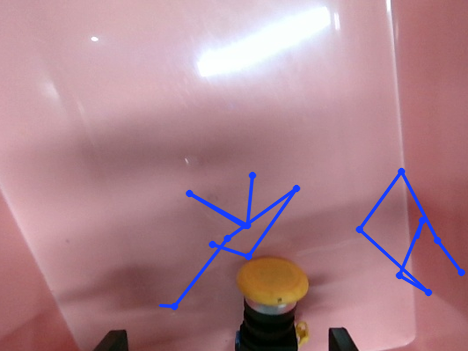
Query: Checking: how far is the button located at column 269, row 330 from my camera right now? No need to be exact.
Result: 19 cm.
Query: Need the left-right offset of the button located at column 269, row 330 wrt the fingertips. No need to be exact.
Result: Right 2 cm.
